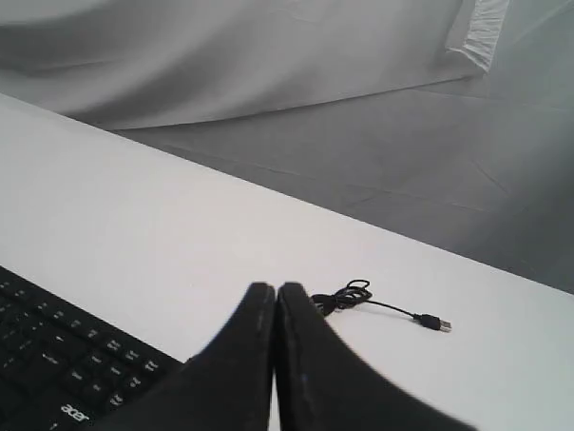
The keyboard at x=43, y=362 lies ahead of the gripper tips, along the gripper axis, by eight inches.
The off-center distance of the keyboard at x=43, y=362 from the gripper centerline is seven inches left.
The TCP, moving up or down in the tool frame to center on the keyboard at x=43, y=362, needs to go six inches down.
